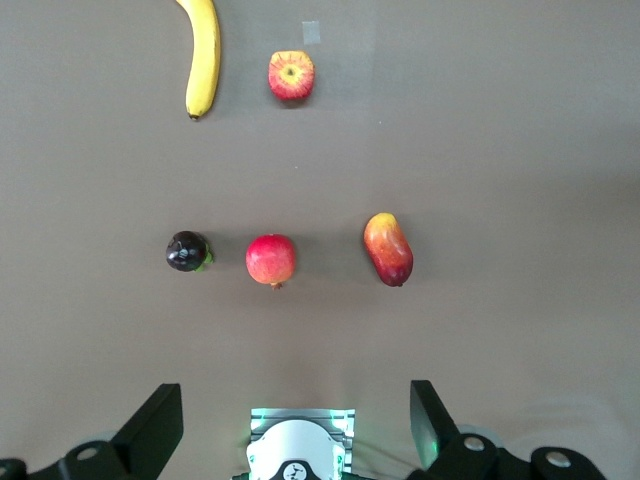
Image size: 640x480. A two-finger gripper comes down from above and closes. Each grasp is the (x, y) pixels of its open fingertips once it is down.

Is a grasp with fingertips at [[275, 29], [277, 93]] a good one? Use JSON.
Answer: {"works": false, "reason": "finger_hits_object"}

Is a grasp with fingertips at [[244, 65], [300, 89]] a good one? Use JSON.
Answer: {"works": false, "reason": "finger_hits_object"}

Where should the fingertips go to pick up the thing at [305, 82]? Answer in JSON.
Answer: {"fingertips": [[263, 77], [321, 77]]}

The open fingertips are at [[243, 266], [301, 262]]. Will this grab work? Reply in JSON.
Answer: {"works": true}

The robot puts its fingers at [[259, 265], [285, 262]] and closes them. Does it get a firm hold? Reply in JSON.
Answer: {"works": false, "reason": "too_narrow"}

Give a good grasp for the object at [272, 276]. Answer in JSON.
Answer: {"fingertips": [[242, 251], [299, 266]]}

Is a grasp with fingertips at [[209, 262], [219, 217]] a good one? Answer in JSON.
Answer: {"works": false, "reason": "slips"}

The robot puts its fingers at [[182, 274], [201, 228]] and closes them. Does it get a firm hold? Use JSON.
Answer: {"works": true}

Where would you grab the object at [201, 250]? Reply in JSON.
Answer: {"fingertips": [[168, 231], [209, 267]]}

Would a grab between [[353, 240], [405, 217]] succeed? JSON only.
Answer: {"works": true}

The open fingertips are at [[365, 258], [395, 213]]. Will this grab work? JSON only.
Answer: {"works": true}

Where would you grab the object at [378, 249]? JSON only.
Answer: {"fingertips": [[364, 259], [412, 238]]}

